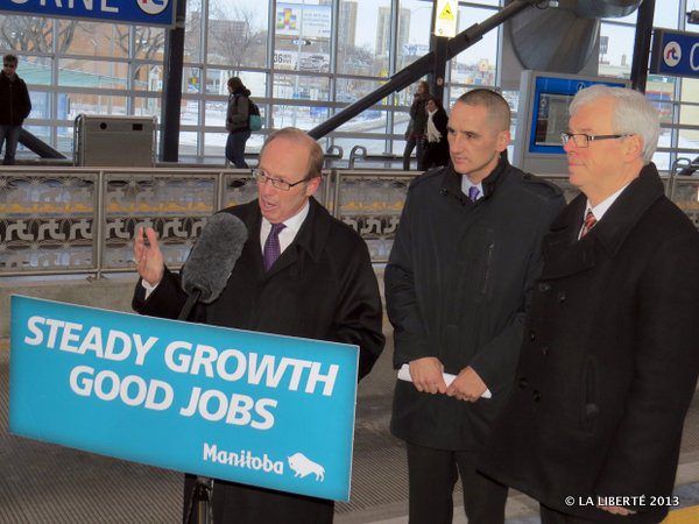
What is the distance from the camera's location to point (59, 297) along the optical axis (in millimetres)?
8414

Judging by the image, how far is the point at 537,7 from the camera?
24594 mm

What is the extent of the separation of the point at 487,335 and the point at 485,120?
766 mm

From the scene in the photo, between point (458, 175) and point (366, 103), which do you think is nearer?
point (458, 175)

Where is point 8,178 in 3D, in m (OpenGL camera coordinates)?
(-2.69, 0.66, -7.91)

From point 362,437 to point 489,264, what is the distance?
9.94ft

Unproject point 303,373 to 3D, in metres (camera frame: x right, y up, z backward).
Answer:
(-0.12, -0.29, -2.58)

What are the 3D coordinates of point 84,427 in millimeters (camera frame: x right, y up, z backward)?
(-718, -450, -2717)

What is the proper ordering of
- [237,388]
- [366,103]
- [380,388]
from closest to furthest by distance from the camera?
[237,388] < [380,388] < [366,103]

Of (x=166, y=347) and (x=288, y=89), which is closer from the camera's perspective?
(x=166, y=347)

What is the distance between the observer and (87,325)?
2.69 metres

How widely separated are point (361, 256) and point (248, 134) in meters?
15.4

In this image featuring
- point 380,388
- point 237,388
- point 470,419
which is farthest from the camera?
point 380,388

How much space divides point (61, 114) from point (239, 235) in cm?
1930

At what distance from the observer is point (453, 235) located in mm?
3617

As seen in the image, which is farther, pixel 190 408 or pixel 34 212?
pixel 34 212

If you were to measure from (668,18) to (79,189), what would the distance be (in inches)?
974

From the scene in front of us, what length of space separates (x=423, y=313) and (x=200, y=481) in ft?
3.79

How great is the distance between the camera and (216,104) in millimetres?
22719

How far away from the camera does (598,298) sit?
2.71m

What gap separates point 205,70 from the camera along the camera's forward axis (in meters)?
22.4

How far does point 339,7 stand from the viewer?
78.1 ft

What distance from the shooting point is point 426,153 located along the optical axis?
18.6 metres
